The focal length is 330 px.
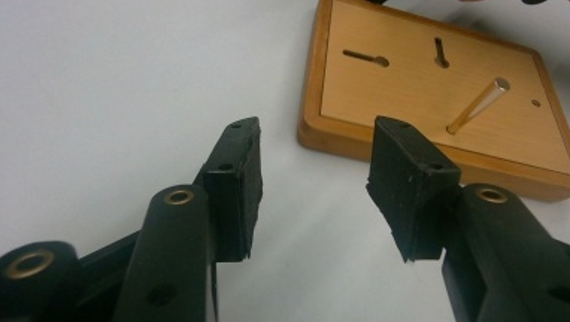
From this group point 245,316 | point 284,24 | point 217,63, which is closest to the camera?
point 245,316

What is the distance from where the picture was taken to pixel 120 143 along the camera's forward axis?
0.16 meters

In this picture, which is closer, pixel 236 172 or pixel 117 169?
pixel 236 172

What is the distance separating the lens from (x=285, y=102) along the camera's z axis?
19.6cm

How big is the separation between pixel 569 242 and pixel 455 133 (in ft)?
0.31

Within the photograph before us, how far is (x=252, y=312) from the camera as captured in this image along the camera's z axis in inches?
5.40

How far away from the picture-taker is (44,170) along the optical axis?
15.0cm

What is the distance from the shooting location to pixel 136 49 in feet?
0.64

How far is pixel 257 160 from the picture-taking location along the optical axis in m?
0.10

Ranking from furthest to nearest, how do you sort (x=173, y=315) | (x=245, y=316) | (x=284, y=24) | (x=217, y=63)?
(x=284, y=24) > (x=217, y=63) > (x=245, y=316) > (x=173, y=315)

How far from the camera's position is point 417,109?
7.37 inches

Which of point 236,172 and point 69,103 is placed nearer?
point 236,172

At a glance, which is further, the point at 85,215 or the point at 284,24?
the point at 284,24

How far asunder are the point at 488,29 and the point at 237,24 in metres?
0.22

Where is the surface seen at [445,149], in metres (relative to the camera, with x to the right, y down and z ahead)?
(0.089, -0.006, 0.176)

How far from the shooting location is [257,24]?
0.23m

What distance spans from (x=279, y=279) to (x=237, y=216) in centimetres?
7.6

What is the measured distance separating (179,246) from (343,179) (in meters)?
0.13

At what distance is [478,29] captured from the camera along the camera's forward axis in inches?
10.89

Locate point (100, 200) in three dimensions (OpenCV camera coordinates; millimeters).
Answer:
(-83, 18, 148)

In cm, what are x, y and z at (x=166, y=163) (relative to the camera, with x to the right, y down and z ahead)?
(-5.9, 0.1, 16.3)

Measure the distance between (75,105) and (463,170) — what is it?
211mm

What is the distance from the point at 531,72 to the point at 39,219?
309mm
